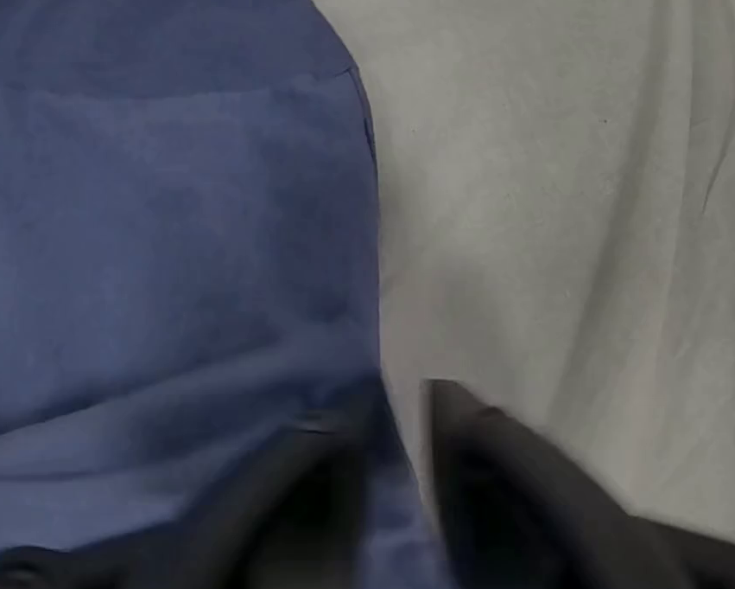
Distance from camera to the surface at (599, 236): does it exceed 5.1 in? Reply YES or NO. YES
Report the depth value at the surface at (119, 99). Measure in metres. 0.166 m
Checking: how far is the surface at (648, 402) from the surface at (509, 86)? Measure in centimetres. 13.7 cm
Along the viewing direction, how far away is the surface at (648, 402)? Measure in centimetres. 14.7 cm
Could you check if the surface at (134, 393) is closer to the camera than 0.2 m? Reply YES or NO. YES
